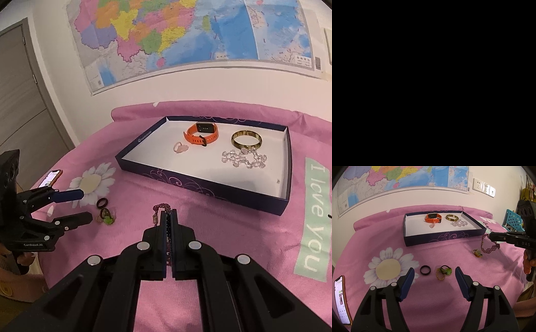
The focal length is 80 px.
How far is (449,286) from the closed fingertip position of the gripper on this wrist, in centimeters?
4.6

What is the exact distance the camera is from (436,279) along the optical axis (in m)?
0.142

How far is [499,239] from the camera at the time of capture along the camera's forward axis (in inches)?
5.30

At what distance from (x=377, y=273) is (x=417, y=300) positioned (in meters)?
0.108

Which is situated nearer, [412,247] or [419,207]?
[412,247]

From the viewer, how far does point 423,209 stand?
381 mm

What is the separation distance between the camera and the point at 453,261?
176 mm

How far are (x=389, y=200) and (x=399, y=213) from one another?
4.05 inches

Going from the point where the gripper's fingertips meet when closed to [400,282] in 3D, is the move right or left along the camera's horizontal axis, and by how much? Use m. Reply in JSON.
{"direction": "left", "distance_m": 0.039}

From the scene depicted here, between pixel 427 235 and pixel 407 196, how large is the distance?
0.986 ft

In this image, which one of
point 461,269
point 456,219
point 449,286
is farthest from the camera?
point 456,219

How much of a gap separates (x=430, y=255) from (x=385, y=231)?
0.205 m

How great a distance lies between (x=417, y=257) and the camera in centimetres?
18.0

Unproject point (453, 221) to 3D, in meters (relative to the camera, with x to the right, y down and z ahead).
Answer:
(0.083, -0.117, 0.324)

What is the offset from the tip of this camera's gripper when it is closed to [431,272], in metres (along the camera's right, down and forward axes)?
(-0.006, 0.015, 0.022)

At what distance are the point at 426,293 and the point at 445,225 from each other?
0.247 m

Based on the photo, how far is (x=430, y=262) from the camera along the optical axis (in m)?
0.173

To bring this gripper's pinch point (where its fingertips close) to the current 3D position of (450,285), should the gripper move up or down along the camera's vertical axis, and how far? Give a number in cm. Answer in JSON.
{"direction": "down", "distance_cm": 3.4}

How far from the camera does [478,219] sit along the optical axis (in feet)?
1.287

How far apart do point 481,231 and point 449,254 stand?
0.172m

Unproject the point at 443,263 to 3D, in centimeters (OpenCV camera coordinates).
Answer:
(1.9, 3.4, 17.1)

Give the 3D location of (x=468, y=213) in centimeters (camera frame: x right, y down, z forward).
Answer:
(22.6, -23.4, 45.2)

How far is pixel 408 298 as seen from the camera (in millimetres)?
109

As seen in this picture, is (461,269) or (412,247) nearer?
(461,269)

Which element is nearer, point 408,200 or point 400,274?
point 400,274

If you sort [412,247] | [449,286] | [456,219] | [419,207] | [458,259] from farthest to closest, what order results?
[419,207] → [456,219] → [412,247] → [458,259] → [449,286]

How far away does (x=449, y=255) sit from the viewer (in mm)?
189
